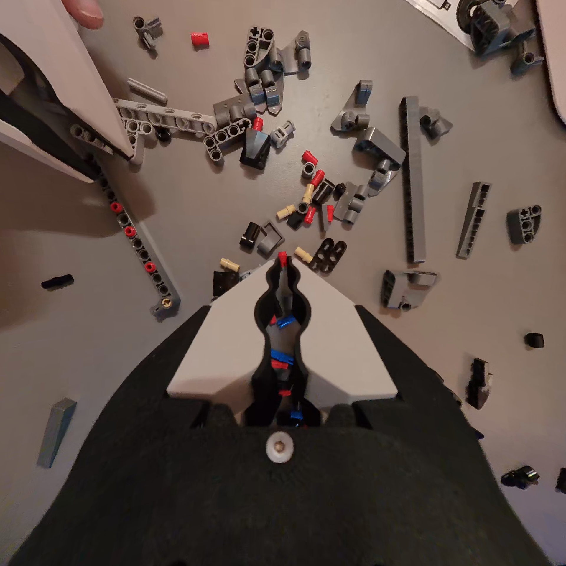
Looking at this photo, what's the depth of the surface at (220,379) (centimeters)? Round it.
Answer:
I'd estimate 7 centimeters.
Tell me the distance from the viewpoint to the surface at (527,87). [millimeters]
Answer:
It's 153 millimeters away.
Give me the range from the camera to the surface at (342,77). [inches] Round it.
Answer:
Somewhere near 6 inches.
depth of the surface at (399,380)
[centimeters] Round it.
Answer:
Around 7 centimeters.
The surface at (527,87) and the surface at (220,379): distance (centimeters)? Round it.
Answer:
About 25 centimeters, straight-line.
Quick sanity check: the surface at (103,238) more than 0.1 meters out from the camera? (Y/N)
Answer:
Y.
